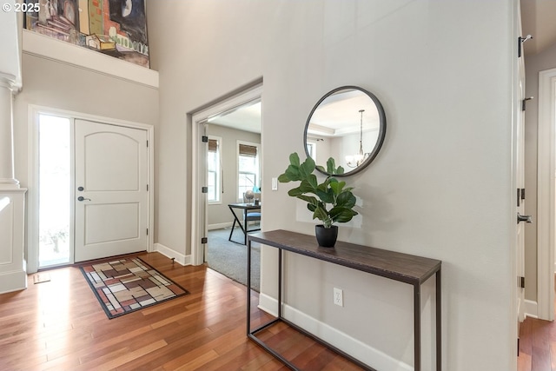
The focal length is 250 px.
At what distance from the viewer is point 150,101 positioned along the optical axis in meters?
3.97

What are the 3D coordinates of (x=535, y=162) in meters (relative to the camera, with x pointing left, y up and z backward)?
(-2.13, 0.19, -2.04)

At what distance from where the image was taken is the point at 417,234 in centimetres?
136

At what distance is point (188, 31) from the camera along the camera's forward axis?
3.29 metres

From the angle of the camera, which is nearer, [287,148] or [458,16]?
[458,16]

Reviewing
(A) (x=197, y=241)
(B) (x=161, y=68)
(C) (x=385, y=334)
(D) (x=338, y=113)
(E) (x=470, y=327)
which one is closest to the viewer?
(E) (x=470, y=327)

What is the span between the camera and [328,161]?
1691 millimetres

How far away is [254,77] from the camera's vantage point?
2.32m

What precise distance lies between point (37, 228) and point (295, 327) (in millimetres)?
3370

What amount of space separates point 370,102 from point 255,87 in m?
1.31

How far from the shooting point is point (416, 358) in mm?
1064

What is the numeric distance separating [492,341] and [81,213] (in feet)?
14.2

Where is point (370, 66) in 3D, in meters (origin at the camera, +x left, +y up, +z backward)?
(-0.58, 0.75, -1.55)

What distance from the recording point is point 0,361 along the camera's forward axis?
1.53 meters

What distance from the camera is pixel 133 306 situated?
7.34ft

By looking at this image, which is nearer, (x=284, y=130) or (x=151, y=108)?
(x=284, y=130)

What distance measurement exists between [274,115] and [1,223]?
9.71 ft

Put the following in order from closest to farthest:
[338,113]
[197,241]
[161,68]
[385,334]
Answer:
1. [385,334]
2. [338,113]
3. [197,241]
4. [161,68]

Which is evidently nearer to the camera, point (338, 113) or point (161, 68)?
point (338, 113)

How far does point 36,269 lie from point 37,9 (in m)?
3.28

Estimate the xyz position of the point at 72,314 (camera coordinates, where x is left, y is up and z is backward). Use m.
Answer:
(1.75, -1.10, -2.09)

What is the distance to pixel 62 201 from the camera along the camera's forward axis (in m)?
3.29

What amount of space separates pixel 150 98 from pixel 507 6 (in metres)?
4.26
